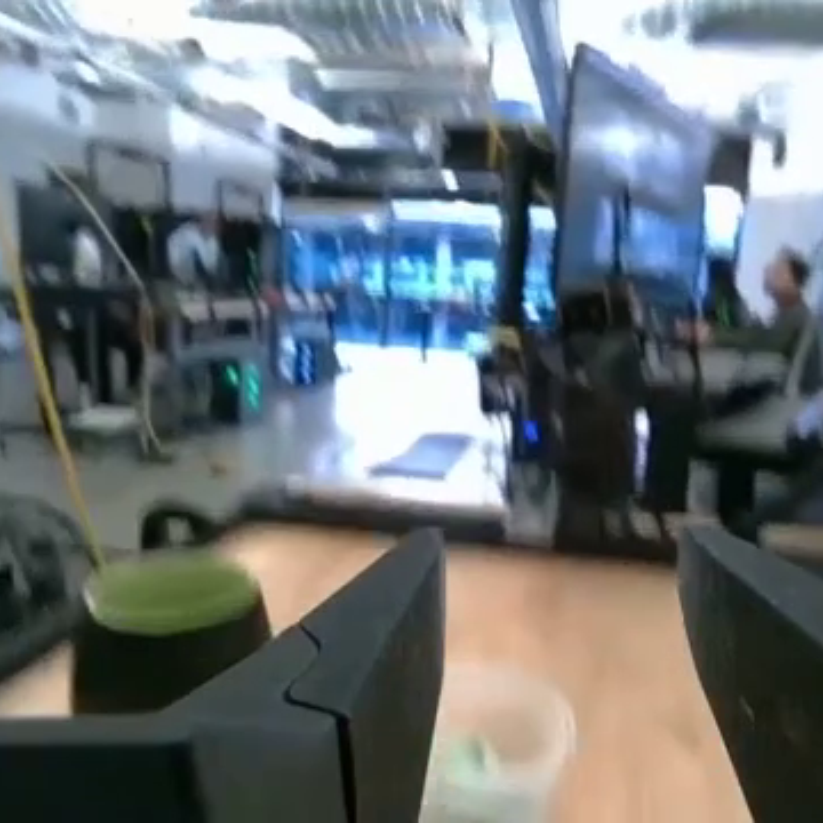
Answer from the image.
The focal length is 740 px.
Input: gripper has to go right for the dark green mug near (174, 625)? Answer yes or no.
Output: No.
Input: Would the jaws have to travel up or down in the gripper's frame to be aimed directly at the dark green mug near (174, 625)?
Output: Down.
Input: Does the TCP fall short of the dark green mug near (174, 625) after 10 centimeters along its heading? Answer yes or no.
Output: Yes.
